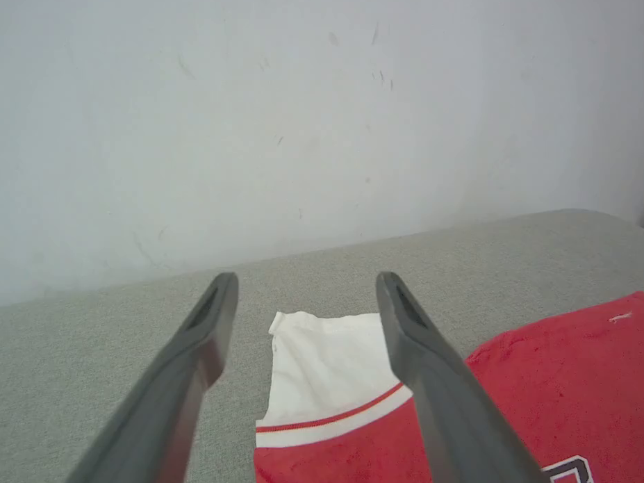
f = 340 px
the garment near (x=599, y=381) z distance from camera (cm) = 28.8
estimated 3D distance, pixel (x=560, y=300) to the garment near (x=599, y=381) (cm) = 11.2
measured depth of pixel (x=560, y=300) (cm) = 38.2
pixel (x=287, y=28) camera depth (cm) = 42.7
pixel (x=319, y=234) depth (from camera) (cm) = 61.7
